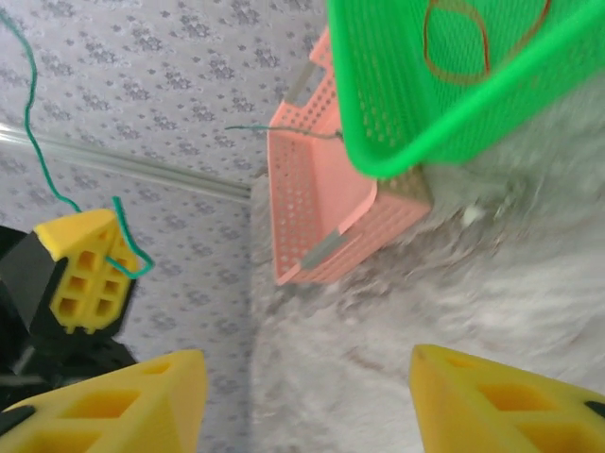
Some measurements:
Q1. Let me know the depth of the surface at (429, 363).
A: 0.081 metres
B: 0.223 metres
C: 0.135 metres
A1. A

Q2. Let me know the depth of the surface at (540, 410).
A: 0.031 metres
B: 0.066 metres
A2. B

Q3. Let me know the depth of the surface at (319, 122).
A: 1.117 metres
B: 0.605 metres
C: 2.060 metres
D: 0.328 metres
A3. B

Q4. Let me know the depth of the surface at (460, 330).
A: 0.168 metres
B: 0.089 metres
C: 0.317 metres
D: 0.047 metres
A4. C

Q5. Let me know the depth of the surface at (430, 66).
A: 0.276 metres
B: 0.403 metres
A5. B

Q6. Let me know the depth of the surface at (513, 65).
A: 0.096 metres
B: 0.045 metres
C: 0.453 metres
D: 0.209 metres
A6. D

